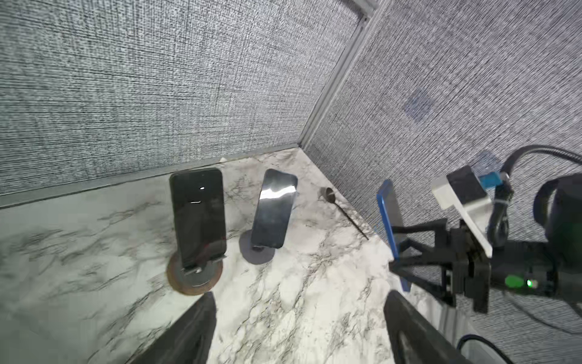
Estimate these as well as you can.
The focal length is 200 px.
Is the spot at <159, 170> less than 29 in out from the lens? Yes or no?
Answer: yes
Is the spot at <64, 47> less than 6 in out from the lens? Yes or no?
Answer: no
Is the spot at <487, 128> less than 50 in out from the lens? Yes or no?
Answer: yes
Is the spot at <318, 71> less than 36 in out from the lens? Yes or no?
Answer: yes
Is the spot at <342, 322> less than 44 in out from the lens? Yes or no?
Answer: yes
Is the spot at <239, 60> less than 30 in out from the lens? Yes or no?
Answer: yes
